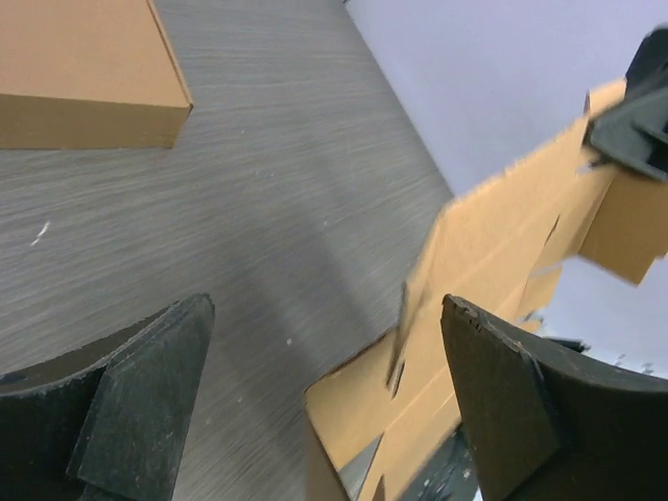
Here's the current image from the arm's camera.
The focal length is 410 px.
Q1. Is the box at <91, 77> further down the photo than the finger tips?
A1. No.

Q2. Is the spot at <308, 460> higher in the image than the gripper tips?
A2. No.

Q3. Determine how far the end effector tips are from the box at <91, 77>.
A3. It measures 0.308 meters.

